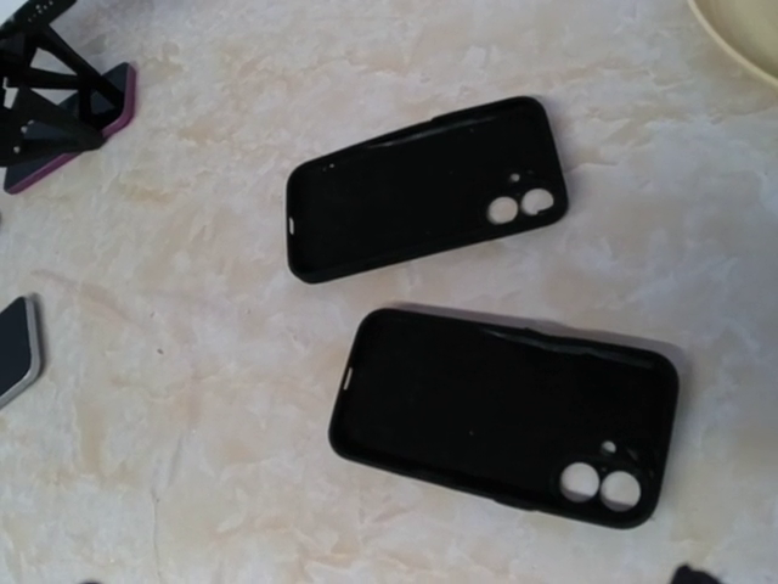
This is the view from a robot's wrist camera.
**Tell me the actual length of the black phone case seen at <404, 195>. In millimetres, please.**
153 millimetres, roughly.

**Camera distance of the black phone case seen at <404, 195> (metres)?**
0.331 metres from the camera.

